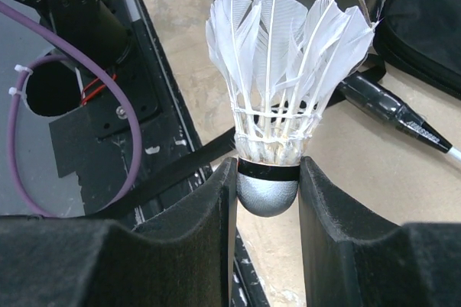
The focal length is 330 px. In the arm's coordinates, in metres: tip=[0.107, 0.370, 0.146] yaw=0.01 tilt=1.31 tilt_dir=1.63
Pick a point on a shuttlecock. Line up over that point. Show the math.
Shuttlecock: at (287, 49)
Spot straight below the gripper: (268, 162)
Error right in the image ≈ 0.015 m
Error up in the image ≈ 0.026 m
Image right, in the arm's axes = (cos(yaw), sin(yaw)) = (cos(0.01), sin(0.01)) = (1.000, 0.010)
Image up, in the arm's axes = (-sin(yaw), cos(yaw)) = (-0.010, 1.000)
Move = error right · image right + error up · image up = 0.015 · (1.000, 0.010) + 0.026 · (-0.010, 1.000) = (0.015, 0.026) m
Target = tip + move = (0.107, 0.370) + (0.015, 0.026) = (0.122, 0.396) m
Distance to move = √(0.015² + 0.026²) = 0.030 m
Already lined up (within 0.02 m)? 0.030 ≥ 0.02, so no
